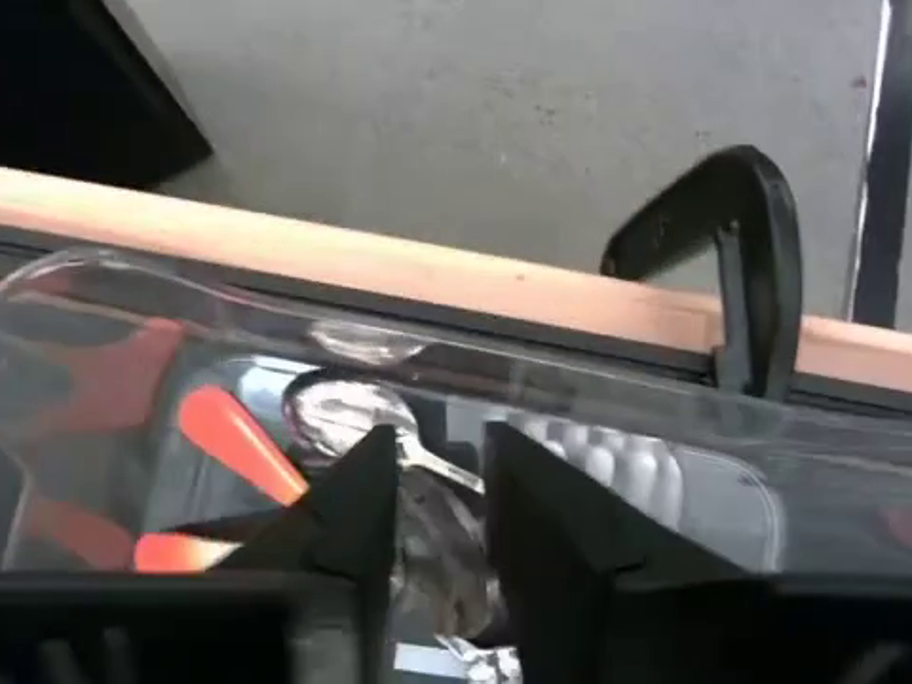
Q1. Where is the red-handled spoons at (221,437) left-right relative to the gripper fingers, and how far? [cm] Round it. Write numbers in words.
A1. Left seven centimetres.

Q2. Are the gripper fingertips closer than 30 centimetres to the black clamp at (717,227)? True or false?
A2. True.

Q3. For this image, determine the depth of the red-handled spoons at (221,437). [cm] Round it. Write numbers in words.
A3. Twenty-three centimetres.

